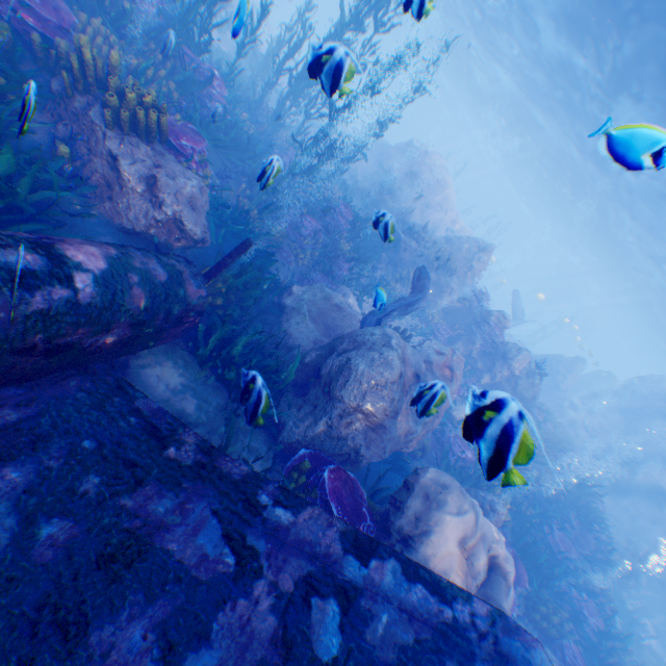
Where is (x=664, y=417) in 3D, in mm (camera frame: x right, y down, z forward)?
(20715, 5301, 20812)

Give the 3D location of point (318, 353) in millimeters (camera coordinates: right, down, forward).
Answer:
(-306, 443, 7262)

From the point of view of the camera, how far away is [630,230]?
24.6 metres

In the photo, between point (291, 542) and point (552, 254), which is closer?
point (291, 542)

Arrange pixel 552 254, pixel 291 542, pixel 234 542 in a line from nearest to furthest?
pixel 234 542
pixel 291 542
pixel 552 254

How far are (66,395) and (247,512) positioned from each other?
2297 mm

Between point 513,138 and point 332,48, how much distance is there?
131ft

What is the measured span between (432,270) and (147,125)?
12.1 m

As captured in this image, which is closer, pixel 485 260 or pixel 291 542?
pixel 291 542

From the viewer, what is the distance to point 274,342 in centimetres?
785

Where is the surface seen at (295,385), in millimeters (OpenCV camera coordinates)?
(-813, 1125, 7129)

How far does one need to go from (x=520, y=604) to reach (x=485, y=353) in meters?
8.49

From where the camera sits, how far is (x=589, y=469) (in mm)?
16938

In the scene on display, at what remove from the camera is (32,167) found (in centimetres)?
473

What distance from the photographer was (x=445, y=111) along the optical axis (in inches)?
2327

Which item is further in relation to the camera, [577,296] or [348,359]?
[577,296]

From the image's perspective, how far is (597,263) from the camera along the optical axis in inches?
1513

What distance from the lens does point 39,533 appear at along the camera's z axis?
8.38 feet

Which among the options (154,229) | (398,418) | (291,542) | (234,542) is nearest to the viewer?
(234,542)

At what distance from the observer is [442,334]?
14.2 meters

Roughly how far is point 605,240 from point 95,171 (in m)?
39.2

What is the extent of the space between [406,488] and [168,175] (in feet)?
22.4

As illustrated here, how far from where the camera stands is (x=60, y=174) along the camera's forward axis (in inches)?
203
